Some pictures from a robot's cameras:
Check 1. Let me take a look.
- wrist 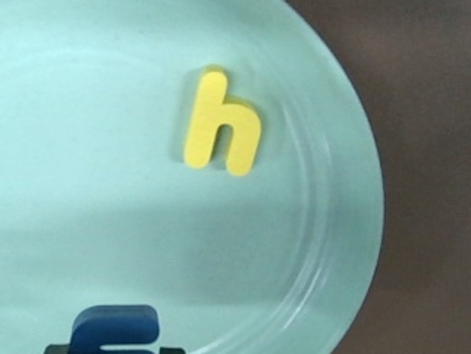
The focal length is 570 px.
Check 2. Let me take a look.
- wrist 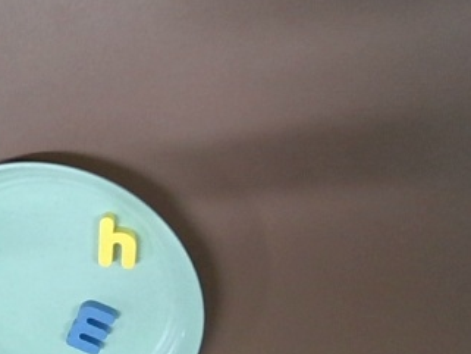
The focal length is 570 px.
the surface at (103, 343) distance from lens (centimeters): 37.8
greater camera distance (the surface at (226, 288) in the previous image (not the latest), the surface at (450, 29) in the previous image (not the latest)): surface at (226, 288) in the previous image (not the latest)
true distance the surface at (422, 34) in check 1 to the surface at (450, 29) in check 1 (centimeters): 0.9
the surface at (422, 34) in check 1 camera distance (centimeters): 19.3
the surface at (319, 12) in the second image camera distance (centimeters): 31.7
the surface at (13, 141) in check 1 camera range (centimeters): 19.4
